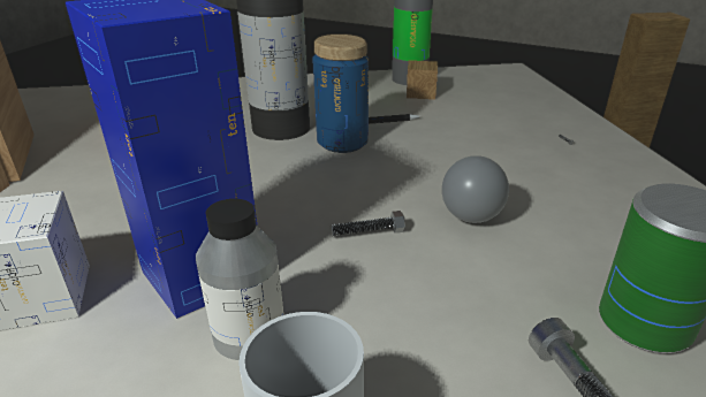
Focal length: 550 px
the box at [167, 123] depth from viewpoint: 0.365 m
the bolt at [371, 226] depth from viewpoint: 0.522 m
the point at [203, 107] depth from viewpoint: 0.375 m
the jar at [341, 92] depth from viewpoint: 0.638 m
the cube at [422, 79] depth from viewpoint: 0.831 m
